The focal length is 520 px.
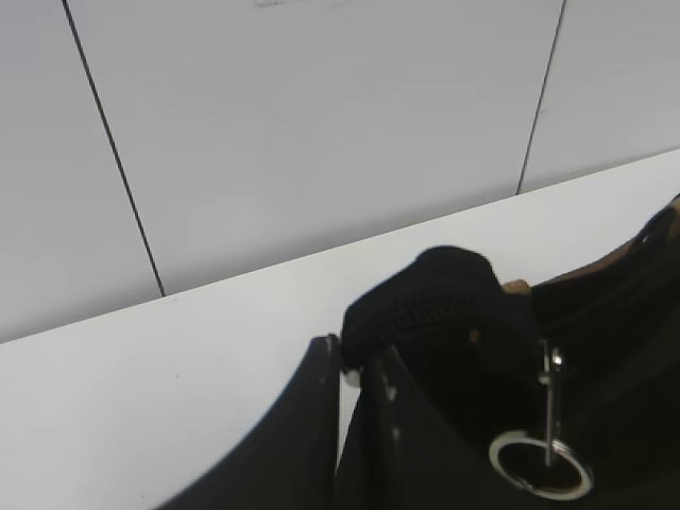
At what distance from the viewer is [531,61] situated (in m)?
0.493

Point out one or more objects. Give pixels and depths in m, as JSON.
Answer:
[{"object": "pale panelled wall", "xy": [320, 129], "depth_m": 0.447}]

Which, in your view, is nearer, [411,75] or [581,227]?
[411,75]

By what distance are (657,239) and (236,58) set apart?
0.966 feet

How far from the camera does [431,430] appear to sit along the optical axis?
0.263 feet

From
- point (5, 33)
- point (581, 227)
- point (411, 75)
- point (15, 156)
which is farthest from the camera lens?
point (581, 227)

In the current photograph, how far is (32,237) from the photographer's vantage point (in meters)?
0.405

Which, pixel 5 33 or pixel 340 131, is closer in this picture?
pixel 5 33

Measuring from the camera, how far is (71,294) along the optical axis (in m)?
0.449

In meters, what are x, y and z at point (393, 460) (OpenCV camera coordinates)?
(0.007, 0.031, 0.072)

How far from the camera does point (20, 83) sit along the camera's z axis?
33.8 cm

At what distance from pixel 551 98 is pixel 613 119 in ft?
0.357

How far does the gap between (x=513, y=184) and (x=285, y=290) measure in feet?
0.971

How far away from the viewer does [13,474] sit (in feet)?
1.113

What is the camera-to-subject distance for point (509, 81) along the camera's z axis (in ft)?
1.633

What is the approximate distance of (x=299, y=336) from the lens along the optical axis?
1.396 ft

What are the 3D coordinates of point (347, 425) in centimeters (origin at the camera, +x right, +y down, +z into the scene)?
(0.6, 13.2, 36.7)

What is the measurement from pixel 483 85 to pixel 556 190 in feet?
0.551
